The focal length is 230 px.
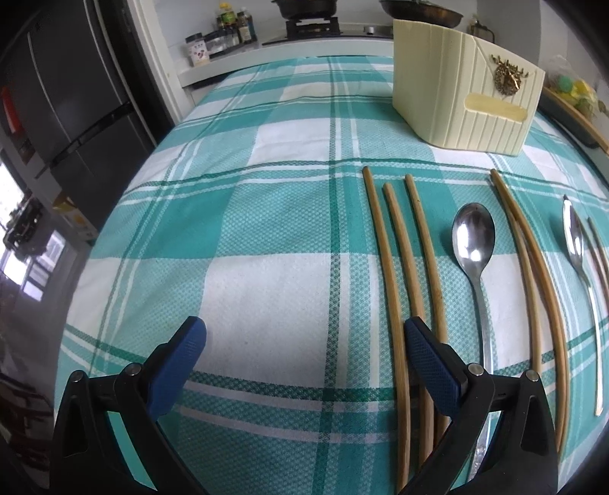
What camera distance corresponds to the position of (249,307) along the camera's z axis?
0.13 m

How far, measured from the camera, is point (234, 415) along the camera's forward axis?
3.73 inches

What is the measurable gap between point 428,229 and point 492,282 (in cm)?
5.6

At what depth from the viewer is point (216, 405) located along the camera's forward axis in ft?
0.32

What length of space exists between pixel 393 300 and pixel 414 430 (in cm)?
7.0

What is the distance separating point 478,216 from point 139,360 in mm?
232

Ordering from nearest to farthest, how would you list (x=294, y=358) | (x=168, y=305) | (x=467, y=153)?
1. (x=294, y=358)
2. (x=168, y=305)
3. (x=467, y=153)

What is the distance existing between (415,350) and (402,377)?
1.6cm

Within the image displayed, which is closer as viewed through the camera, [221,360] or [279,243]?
[221,360]

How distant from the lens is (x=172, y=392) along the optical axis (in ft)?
0.23

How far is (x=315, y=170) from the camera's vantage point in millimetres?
185

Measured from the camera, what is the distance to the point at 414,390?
0.09 metres

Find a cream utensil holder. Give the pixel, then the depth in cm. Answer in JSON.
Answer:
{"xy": [464, 95], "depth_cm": 13.4}

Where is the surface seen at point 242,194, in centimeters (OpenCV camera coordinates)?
(-4.8, -4.6, 18.0)

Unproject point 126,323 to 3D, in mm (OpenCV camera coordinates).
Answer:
(-127, 51, 129)

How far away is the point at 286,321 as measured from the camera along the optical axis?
0.12 meters

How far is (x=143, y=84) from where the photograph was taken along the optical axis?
0.42 metres

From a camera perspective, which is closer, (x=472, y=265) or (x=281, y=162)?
(x=472, y=265)

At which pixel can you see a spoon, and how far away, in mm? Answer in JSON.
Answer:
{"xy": [474, 244], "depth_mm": 113}

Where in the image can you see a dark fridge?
(69, 95)
